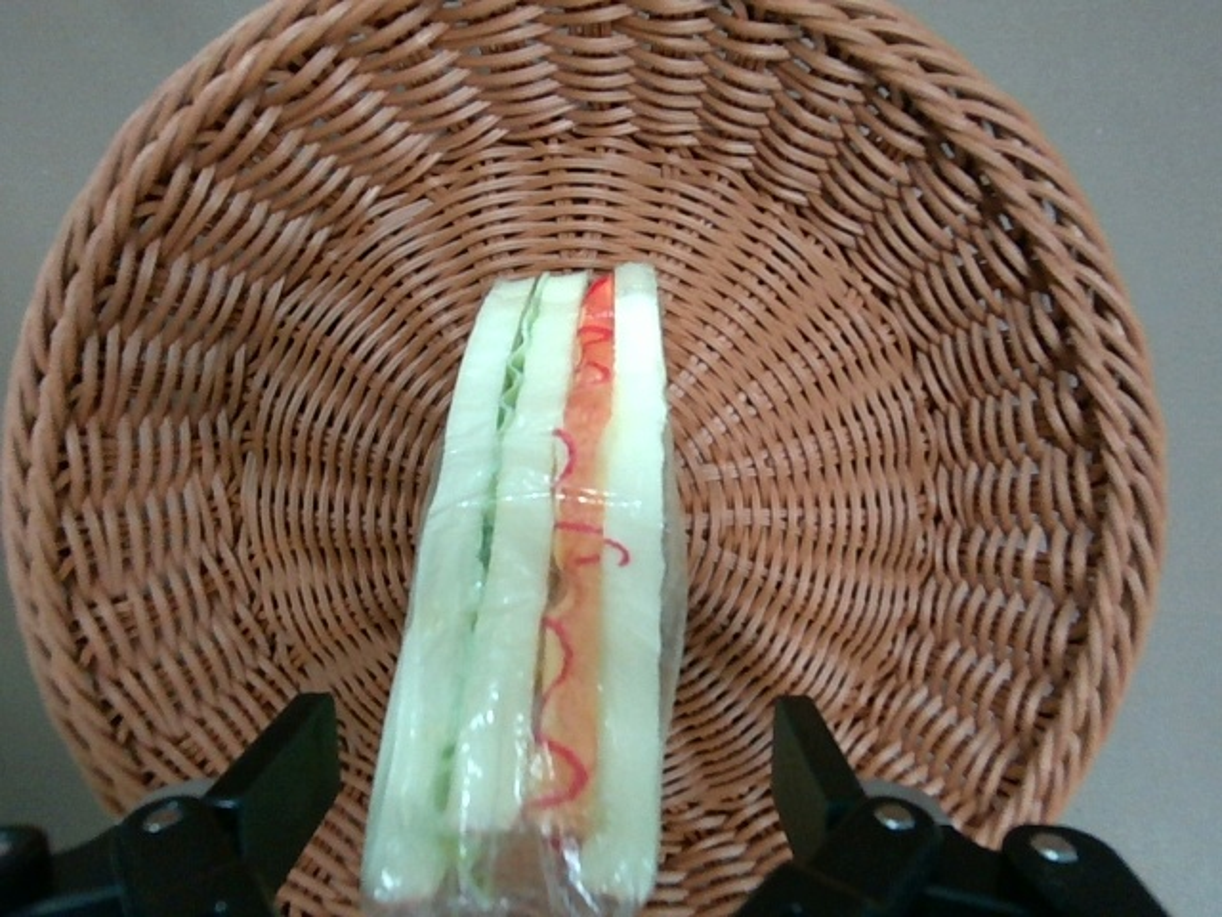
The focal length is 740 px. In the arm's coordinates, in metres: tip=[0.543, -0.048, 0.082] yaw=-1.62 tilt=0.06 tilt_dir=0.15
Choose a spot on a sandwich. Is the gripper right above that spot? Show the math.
Sandwich: at (545, 631)
Going straight down, the gripper lands at: (561, 705)
Error right in the image: about 0.000 m
Error up in the image: about 0.027 m
Image right, in the arm's axes = (cos(yaw), sin(yaw)) = (cos(-1.62), sin(-1.62)) = (-0.049, -0.999)
Image up, in the arm's axes = (-sin(yaw), cos(yaw)) = (0.999, -0.049)
Move = error right * image right + error up * image up = 0.000 * (-0.049, -0.999) + 0.027 * (0.999, -0.049) = (0.027, -0.001) m
Goal = tip + move = (0.543, -0.048) + (0.027, -0.001) = (0.570, -0.049) m
Length of the move = sqrt(0.027^2 + (-0.001)^2) = 0.027 m
Lined up (within 0.02 m)? 0.027 >= 0.02, so no
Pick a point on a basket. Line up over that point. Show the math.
Basket: at (917, 383)
Going straight down, the gripper lands at: (561, 705)
Error right in the image: about 0.103 m
Error up in the image: about 0.071 m
Image right, in the arm's axes = (cos(yaw), sin(yaw)) = (cos(-1.62), sin(-1.62)) = (-0.049, -0.999)
Image up, in the arm's axes = (-sin(yaw), cos(yaw)) = (0.999, -0.049)
Move = error right * image right + error up * image up = 0.103 * (-0.049, -0.999) + 0.071 * (0.999, -0.049) = (0.066, -0.106) m
Goal = tip + move = (0.543, -0.048) + (0.066, -0.106) = (0.609, -0.154) m
Length of the move = sqrt(0.066^2 + (-0.106)^2) = 0.125 m
Lined up already (within 0.02 m)? 0.125 >= 0.02, so no
